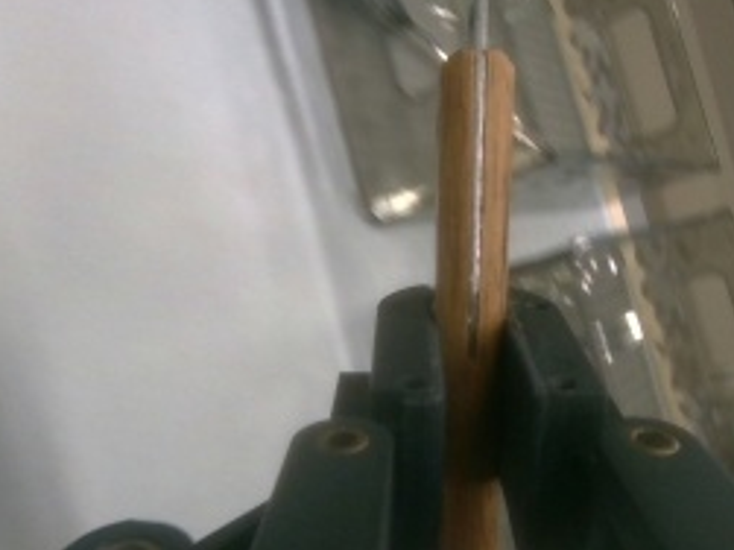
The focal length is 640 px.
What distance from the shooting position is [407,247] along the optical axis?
0.257 metres

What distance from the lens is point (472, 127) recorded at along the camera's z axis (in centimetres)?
9.1

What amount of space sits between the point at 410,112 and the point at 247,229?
6.8 cm

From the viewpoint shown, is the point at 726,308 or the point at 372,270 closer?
the point at 372,270

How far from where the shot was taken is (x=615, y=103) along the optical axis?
0.421 meters

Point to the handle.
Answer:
(475, 209)

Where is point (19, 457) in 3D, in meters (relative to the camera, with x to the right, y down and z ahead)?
(-0.074, 0.039, 0.139)

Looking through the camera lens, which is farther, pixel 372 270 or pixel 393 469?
pixel 372 270

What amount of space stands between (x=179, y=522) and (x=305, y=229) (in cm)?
10.0

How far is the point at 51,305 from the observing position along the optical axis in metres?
0.152

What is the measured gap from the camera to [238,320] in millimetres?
188

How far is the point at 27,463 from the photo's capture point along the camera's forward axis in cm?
13.9

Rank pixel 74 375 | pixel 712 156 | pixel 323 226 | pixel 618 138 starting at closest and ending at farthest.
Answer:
pixel 74 375 → pixel 323 226 → pixel 712 156 → pixel 618 138

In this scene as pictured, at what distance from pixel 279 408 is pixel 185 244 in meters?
0.055

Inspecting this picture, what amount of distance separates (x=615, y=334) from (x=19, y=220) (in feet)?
1.113

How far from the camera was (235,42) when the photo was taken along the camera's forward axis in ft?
0.708

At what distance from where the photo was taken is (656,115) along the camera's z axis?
403 mm

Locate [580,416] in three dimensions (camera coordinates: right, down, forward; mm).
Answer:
(24, 16, 70)
